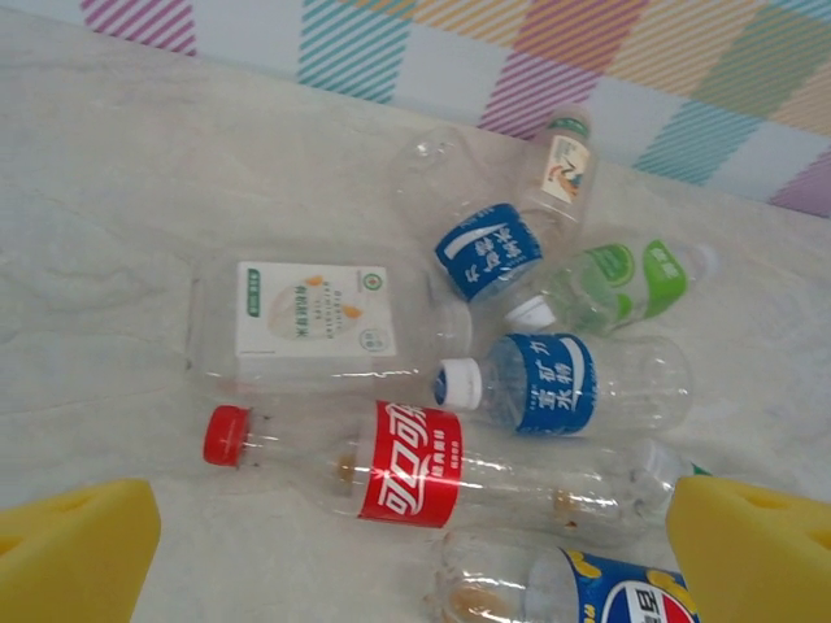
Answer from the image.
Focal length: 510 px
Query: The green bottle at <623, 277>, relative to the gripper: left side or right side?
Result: right
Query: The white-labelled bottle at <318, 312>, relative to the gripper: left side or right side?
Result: left
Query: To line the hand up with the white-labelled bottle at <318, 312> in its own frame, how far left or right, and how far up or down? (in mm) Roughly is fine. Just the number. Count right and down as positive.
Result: [-51, 53]
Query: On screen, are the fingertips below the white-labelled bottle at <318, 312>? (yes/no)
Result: yes
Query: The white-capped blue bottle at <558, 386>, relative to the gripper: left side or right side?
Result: right
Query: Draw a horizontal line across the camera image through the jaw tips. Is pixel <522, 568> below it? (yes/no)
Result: yes
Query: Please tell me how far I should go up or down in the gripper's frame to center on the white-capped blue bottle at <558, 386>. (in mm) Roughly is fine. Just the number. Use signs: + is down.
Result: 92
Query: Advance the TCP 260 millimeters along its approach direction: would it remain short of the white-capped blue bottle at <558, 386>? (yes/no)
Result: no
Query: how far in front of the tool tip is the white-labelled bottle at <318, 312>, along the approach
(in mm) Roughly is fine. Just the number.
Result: 191
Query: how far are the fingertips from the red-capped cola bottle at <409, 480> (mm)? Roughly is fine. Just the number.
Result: 159
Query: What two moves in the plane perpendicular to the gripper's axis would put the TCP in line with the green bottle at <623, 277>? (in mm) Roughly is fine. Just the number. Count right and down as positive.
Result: [151, 61]
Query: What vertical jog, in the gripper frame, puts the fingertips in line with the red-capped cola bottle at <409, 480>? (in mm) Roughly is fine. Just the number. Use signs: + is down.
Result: 108
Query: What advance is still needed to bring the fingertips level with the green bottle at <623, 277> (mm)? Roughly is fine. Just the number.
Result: 262
